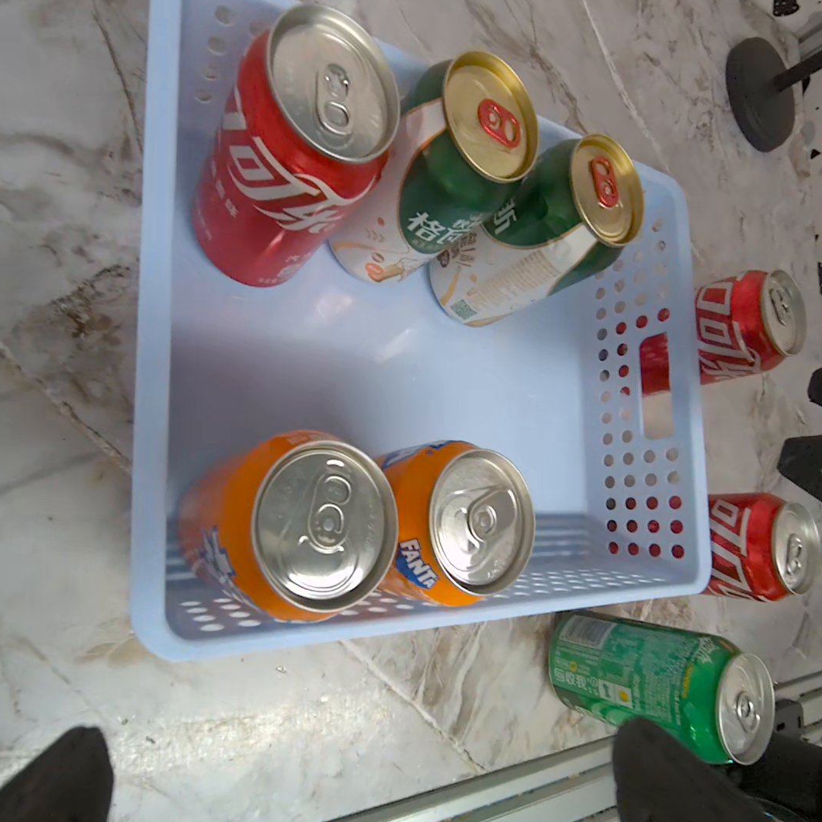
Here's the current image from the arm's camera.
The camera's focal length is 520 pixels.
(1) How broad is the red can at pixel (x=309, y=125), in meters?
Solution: 0.062 meters
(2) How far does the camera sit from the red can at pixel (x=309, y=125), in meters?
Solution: 0.183 meters
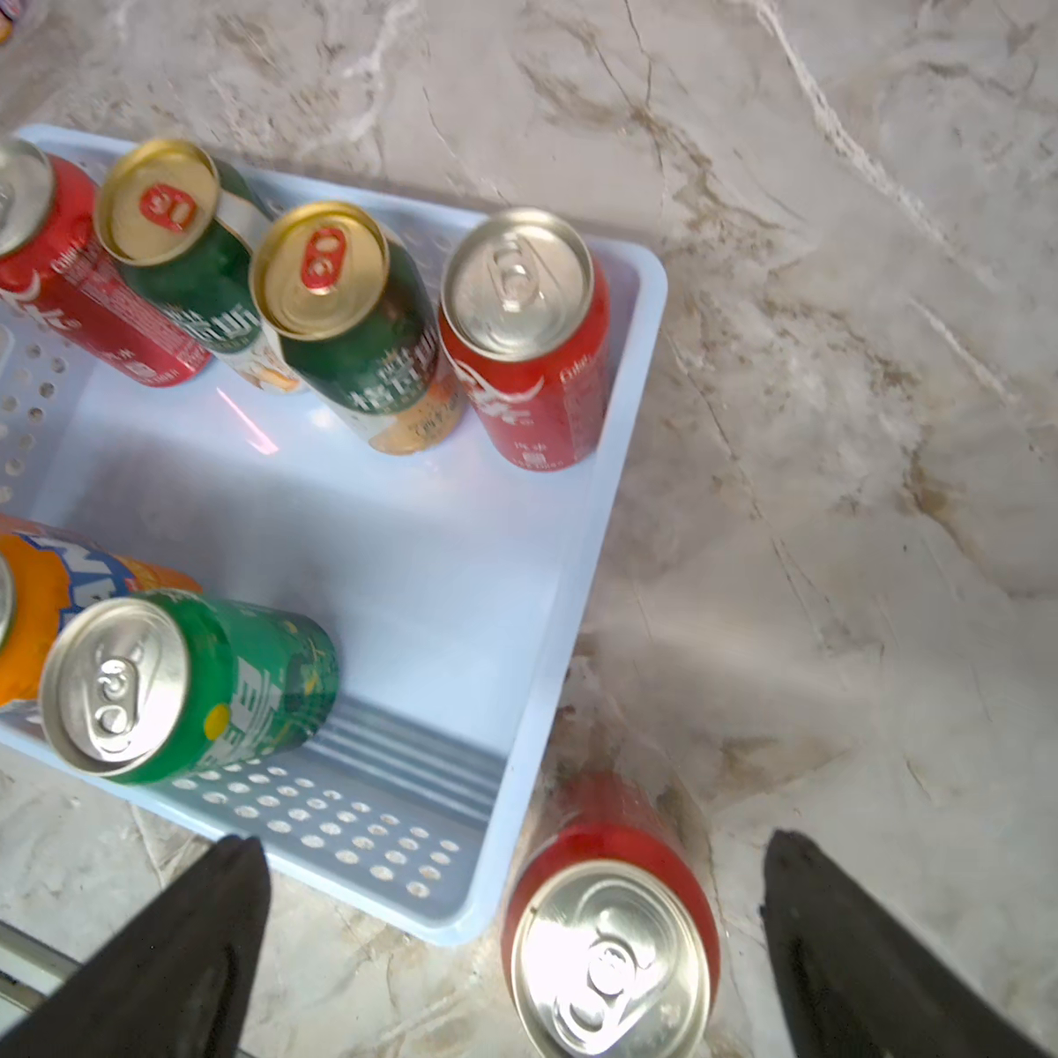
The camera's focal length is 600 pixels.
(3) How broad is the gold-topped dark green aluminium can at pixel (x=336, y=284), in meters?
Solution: 0.059 meters
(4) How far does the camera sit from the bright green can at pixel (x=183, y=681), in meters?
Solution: 0.196 meters
